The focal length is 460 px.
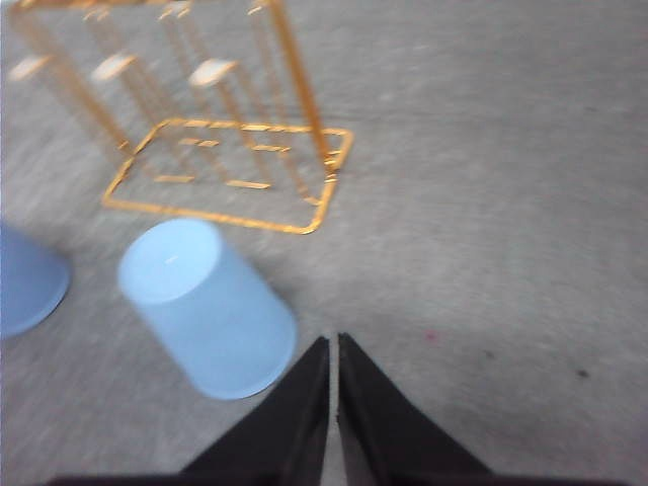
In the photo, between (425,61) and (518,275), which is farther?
(425,61)

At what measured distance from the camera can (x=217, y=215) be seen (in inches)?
16.25

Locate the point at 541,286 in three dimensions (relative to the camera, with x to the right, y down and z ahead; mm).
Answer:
(142, 30, 314)

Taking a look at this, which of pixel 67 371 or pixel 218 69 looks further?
pixel 67 371

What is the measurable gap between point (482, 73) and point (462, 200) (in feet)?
0.56

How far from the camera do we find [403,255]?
0.35 m

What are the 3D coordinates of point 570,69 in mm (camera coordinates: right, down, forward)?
(228, -165, 441)

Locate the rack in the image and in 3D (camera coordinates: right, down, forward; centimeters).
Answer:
(228, 167), at (-10.3, -7.3, 45.0)

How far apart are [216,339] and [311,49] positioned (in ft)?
1.35

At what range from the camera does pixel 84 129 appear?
540 mm

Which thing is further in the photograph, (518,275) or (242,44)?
(242,44)

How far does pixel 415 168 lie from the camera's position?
401mm

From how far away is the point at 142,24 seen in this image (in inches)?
26.82

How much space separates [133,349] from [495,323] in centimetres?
26.2

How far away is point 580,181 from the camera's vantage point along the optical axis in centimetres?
36.0

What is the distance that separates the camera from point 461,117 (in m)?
0.43

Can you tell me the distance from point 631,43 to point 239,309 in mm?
456

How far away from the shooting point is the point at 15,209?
0.47m
